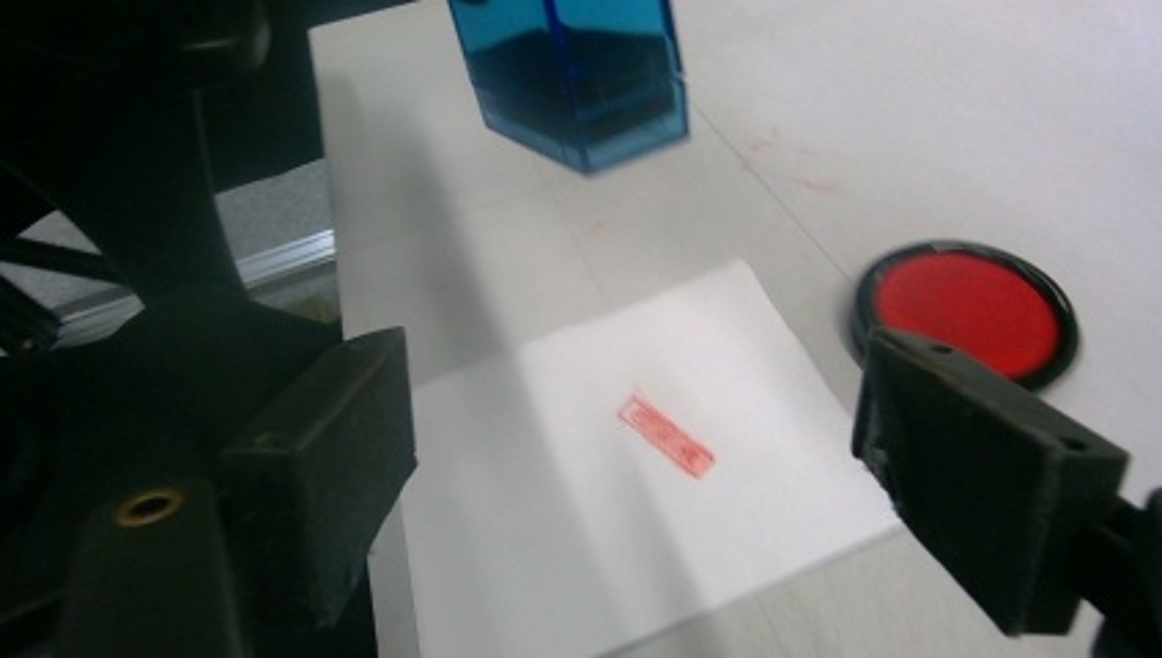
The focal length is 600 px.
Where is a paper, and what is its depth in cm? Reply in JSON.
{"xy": [579, 546], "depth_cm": 18.3}
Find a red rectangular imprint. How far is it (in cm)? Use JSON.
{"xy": [672, 440], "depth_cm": 20.0}
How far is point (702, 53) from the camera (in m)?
0.348
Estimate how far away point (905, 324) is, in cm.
20.4
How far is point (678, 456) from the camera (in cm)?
19.6
